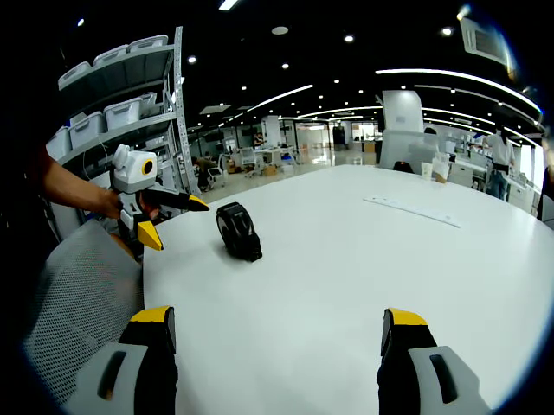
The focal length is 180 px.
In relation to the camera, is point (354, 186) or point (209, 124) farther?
point (209, 124)

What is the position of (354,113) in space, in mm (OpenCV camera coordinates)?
(2448, -3494, 4862)

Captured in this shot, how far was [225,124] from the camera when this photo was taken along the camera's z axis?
16.741 feet

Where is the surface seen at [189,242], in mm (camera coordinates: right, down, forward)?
(-209, 50, 388)

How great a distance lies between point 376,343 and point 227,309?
0.18 meters

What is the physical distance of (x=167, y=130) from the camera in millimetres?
1110

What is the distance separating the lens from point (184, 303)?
21.9cm

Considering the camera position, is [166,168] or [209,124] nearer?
[166,168]

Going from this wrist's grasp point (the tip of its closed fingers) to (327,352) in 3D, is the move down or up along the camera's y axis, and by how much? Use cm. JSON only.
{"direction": "down", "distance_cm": 6.7}

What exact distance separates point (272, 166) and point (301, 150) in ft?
4.04

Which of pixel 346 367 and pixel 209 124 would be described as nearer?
pixel 346 367

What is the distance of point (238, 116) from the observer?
5057 millimetres

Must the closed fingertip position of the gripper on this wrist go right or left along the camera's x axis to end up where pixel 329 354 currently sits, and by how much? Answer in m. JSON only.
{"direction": "right", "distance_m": 0.044}

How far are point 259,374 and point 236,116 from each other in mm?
6148

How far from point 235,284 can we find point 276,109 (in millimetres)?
6067

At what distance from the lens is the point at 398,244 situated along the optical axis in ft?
0.91

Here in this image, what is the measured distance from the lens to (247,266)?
28.7 centimetres

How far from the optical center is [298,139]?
17.386ft

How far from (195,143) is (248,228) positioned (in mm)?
5969

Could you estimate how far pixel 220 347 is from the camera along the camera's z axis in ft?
0.51

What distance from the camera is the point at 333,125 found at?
5166mm

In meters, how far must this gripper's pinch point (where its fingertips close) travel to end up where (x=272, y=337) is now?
0.07

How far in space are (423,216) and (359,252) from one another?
0.805 feet

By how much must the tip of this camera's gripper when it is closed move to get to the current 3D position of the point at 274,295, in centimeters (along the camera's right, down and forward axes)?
(-1.0, 3.4, 9.8)

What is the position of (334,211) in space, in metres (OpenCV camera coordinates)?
(0.136, -0.023, 0.437)

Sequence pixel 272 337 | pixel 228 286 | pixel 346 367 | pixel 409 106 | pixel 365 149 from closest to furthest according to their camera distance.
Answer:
pixel 346 367
pixel 272 337
pixel 228 286
pixel 409 106
pixel 365 149

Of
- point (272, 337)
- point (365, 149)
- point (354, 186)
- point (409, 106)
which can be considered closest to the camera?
point (272, 337)
